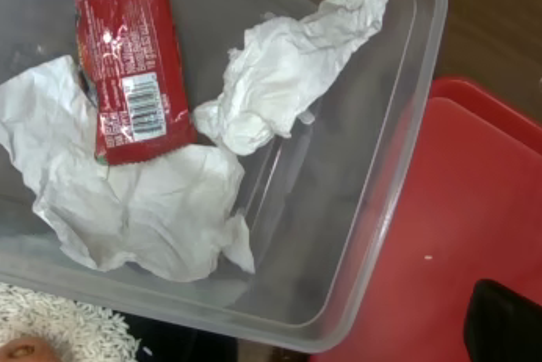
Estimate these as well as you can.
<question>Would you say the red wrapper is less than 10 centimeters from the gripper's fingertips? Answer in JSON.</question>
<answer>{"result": false}</answer>
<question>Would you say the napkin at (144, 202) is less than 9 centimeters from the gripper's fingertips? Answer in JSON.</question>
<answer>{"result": false}</answer>
